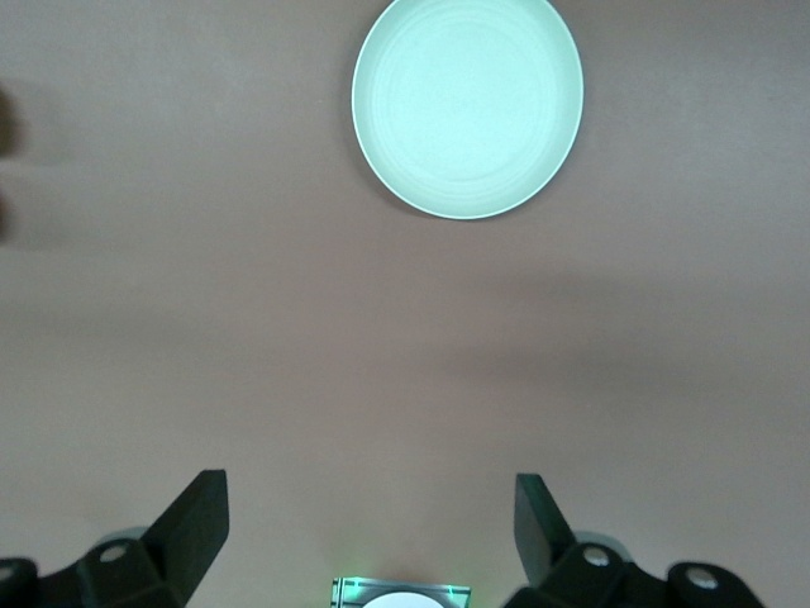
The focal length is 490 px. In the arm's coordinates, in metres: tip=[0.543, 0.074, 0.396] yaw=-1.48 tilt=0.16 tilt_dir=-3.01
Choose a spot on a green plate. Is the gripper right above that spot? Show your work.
Green plate: at (468, 85)
Spot straight below the gripper: (392, 261)
Offset right in the image ≈ 0.080 m
Offset up in the image ≈ 0.181 m
Image right, in the arm's axes = (cos(yaw), sin(yaw)) = (cos(-1.48), sin(-1.48)) = (0.091, -0.996)
Image up, in the arm's axes = (-sin(yaw), cos(yaw)) = (0.996, 0.091)
Move = offset right × image right + offset up × image up = 0.080 × (0.091, -0.996) + 0.181 × (0.996, 0.091) = (0.188, -0.063) m
Target = tip + move = (0.543, 0.074) + (0.188, -0.063) = (0.731, 0.011) m
Length of the move = √(0.188² + (-0.063)²) = 0.198 m
Lined up (within 0.02 m)? 0.198 ≥ 0.02, so no
